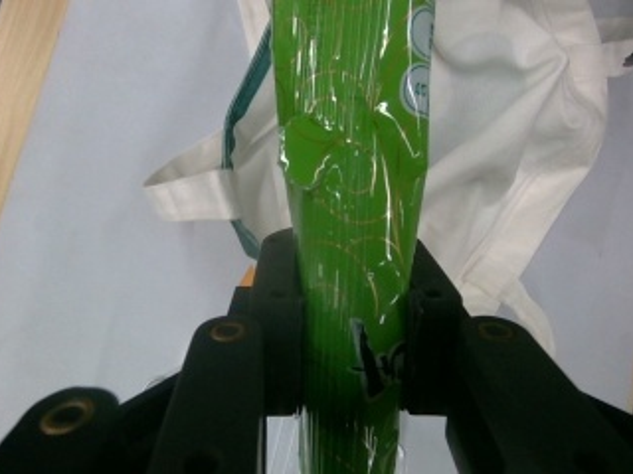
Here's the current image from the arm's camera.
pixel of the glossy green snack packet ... (355, 178)
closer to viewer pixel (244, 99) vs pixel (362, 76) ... pixel (362, 76)
